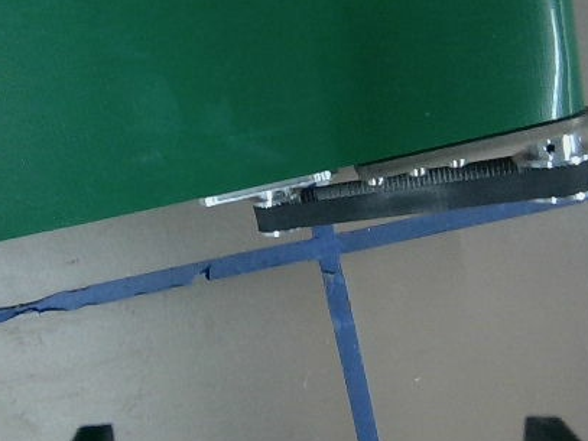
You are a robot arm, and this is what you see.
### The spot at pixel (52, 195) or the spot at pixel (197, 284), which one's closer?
The spot at pixel (52, 195)

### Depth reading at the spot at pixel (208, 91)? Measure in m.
0.219 metres

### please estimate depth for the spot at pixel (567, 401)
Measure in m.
0.332 metres

